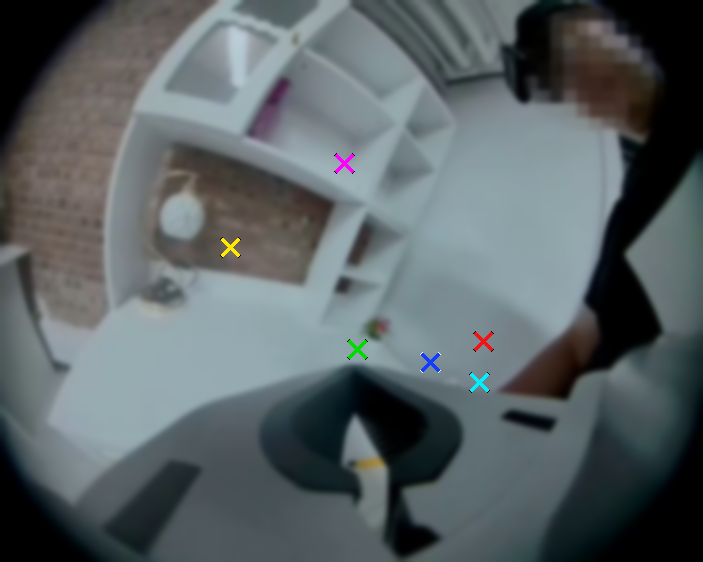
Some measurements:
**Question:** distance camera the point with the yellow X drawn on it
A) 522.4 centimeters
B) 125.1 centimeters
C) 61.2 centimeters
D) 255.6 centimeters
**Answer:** C)

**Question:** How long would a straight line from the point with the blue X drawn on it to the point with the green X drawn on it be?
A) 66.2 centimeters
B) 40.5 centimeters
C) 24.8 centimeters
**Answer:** B)

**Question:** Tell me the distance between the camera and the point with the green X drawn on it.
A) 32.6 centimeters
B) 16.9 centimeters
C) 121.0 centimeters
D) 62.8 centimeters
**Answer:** D)

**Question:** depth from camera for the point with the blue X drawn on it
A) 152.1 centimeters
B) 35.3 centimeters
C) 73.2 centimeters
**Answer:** C)

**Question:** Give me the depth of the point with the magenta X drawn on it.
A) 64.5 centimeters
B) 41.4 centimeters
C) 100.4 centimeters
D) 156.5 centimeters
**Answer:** A)

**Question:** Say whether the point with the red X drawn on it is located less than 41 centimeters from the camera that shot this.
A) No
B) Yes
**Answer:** A)

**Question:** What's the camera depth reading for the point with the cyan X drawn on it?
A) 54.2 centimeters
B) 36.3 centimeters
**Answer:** A)

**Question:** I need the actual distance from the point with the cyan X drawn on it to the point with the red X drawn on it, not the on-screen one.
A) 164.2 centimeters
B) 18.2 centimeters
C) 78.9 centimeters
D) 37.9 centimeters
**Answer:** B)

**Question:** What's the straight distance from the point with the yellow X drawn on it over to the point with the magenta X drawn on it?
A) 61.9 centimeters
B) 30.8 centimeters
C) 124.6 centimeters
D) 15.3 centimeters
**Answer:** A)

